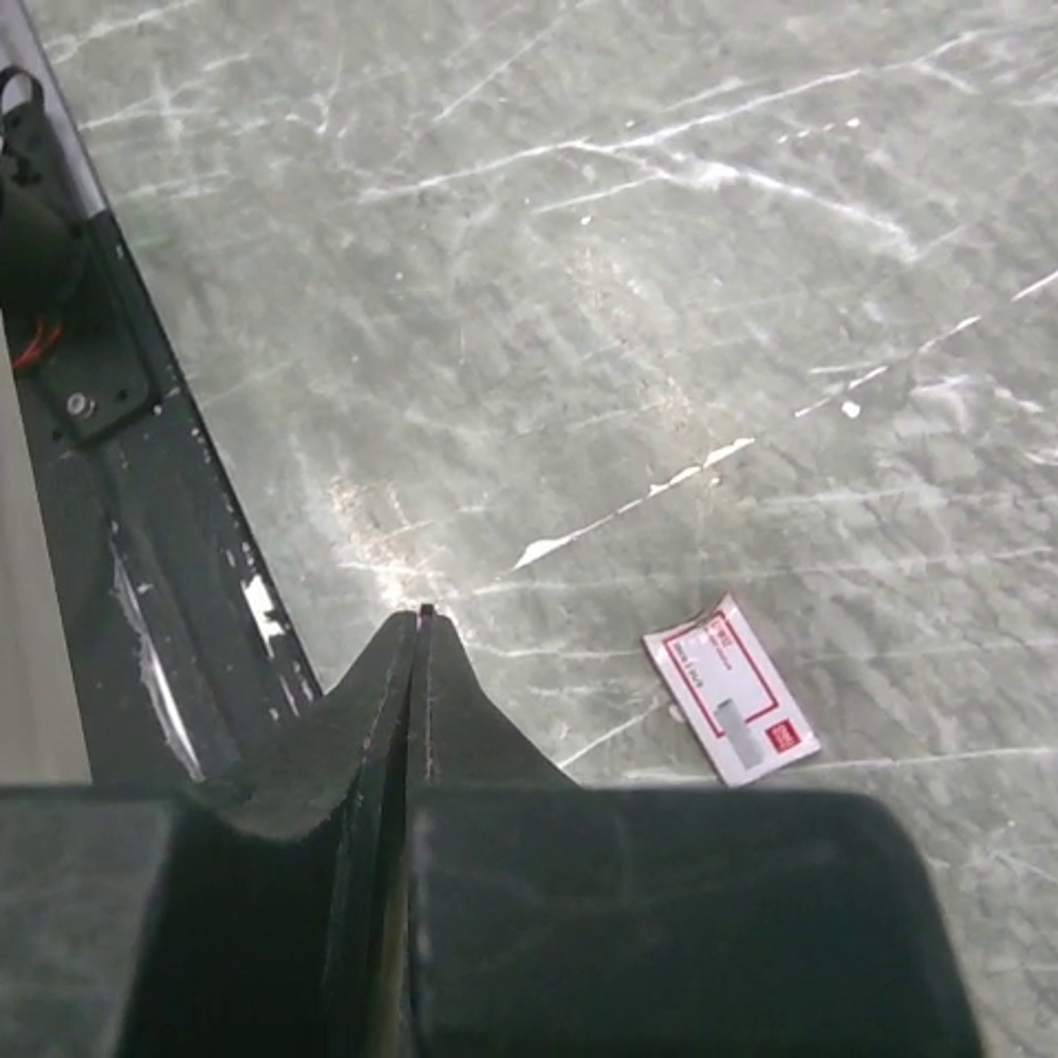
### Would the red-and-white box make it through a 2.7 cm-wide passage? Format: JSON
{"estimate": false}

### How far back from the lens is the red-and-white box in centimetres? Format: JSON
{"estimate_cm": 33.1}

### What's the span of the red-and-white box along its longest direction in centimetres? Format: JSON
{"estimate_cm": 6.2}

